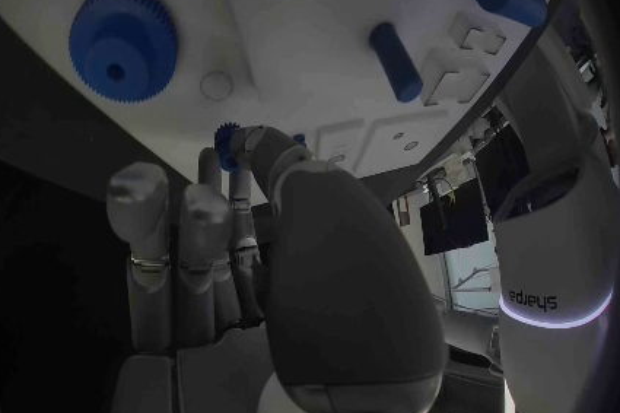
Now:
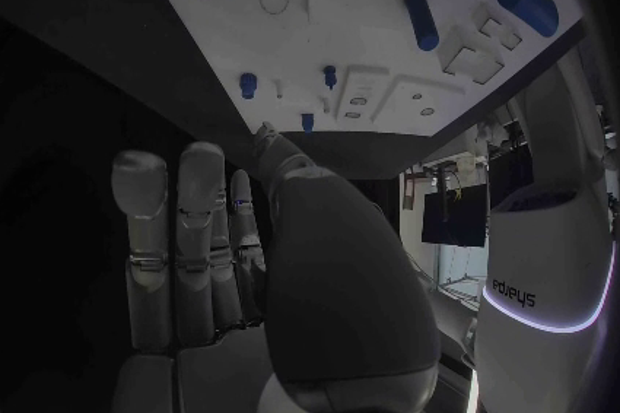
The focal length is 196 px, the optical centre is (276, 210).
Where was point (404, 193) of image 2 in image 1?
[399, 211]
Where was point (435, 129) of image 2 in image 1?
[421, 156]
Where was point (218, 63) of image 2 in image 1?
[176, 161]
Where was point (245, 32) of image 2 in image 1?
[195, 126]
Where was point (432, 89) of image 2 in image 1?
[413, 124]
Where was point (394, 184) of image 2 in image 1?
[387, 207]
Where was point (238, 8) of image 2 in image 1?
[179, 104]
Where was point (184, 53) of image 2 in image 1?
[139, 157]
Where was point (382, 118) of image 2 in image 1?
[364, 165]
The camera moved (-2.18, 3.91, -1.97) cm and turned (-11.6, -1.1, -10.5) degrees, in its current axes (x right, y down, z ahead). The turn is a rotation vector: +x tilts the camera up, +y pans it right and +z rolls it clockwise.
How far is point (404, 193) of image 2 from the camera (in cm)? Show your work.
Same point in image 1: (399, 211)
Lens distortion: too large to triangulate
Depth by eye ≈ 288.8 cm
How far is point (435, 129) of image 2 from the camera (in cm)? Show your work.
Same point in image 1: (421, 156)
Lens distortion: too large to triangulate
Depth by eye ≈ 28.8 cm
